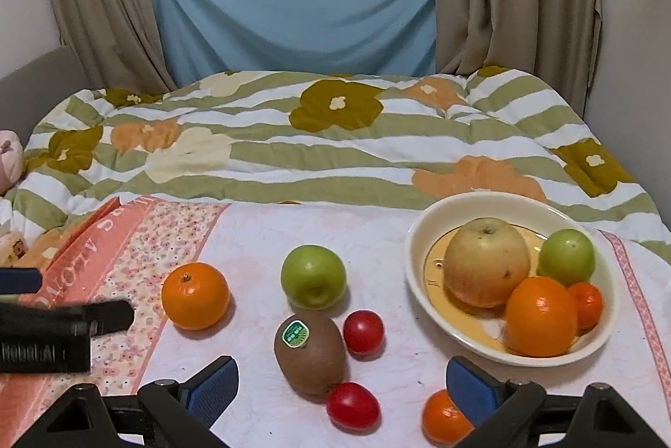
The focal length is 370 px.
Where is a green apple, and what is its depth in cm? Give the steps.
Position in the image: (313, 273)
Edges: (280, 277), (346, 277)
Size in pixels = 346 - 280 = 66 px
Actual size ≈ 5.1 cm
Distance = focal length × actual size / size in pixels = 370 × 5.1 / 66 = 28.6 cm
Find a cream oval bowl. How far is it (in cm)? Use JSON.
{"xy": [452, 212], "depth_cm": 35.3}
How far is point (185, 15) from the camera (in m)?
1.20
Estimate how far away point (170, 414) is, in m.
0.07
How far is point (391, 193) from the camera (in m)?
0.70
